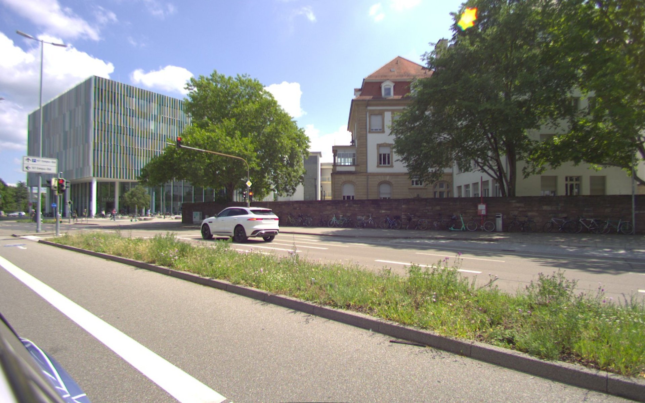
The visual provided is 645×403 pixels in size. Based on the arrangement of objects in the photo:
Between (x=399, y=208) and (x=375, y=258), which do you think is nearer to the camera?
(x=375, y=258)

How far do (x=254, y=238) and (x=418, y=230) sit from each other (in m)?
13.5

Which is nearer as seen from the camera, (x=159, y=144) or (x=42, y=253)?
(x=42, y=253)

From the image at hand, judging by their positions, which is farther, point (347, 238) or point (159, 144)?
point (159, 144)

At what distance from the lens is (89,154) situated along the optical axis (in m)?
67.0

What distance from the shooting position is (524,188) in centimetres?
2832

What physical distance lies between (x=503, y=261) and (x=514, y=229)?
12359mm

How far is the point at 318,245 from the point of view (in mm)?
15270

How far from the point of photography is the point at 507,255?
41.7 feet

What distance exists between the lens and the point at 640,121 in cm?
1380

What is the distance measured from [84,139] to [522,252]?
3151 inches

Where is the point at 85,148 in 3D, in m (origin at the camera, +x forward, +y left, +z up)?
(68.53, 47.36, 10.22)

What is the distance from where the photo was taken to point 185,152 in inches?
1181

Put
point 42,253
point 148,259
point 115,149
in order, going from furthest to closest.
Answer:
point 115,149 > point 42,253 > point 148,259

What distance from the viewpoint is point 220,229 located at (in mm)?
16277

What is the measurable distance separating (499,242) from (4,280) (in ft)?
63.2

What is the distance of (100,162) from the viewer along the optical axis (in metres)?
67.8

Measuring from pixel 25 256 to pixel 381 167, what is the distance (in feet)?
122

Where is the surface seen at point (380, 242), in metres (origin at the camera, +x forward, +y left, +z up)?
(17.93, -3.39, -2.22)

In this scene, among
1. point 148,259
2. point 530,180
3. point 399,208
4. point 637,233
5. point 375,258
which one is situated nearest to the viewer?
point 148,259

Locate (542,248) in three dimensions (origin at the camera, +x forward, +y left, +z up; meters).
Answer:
(15.35, -10.32, -2.12)

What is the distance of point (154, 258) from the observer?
8310 mm

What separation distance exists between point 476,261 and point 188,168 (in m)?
26.3
